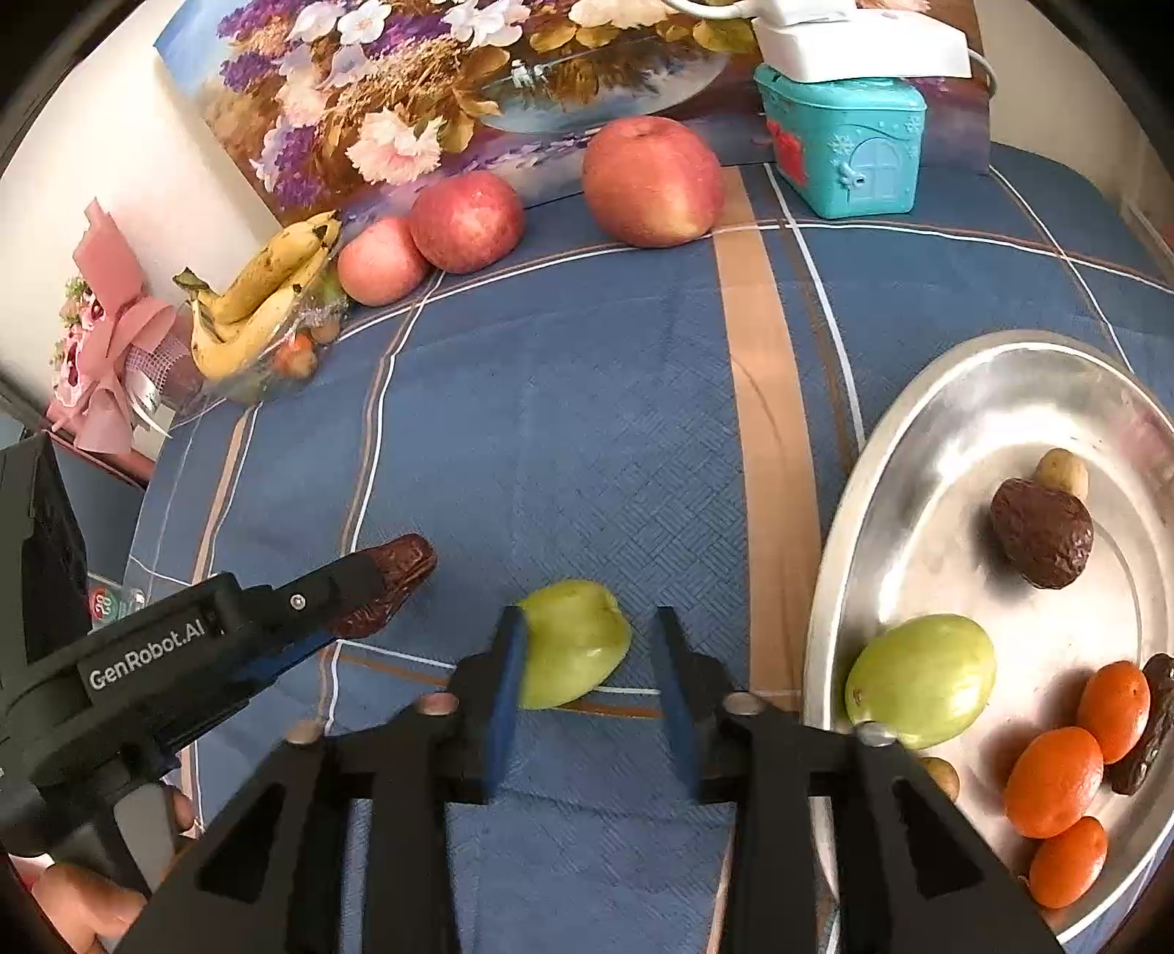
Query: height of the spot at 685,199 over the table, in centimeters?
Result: It's 2.6 centimeters up.
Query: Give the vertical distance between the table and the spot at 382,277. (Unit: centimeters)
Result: It's 2.2 centimeters up.
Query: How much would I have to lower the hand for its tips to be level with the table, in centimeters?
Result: The tips are 2.2 centimeters up.
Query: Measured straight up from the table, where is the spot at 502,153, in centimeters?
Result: Its height is 4.0 centimeters.
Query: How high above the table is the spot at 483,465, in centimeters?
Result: Its height is 0.0 centimeters.
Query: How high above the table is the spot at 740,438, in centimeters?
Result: Its height is 0.0 centimeters.
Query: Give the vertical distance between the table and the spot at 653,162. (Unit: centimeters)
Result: It's 4.6 centimeters up.
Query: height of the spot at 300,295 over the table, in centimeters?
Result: Its height is 4.9 centimeters.
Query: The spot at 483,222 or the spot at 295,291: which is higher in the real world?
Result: The spot at 295,291 is higher.
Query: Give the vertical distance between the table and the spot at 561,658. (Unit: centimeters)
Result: It's 4.2 centimeters up.
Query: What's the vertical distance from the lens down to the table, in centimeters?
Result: The camera is at 14.7 centimeters.
